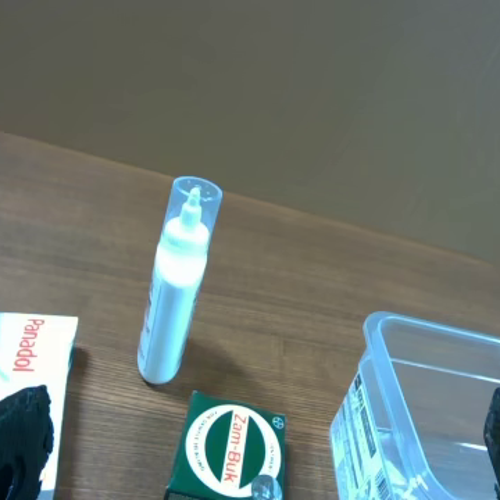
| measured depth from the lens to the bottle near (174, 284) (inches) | 10 |
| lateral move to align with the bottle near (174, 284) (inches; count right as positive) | -2 |
